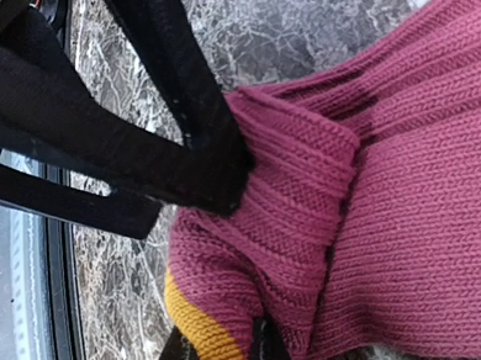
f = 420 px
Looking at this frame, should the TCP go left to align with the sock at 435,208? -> no
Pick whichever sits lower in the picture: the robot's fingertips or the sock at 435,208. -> the robot's fingertips
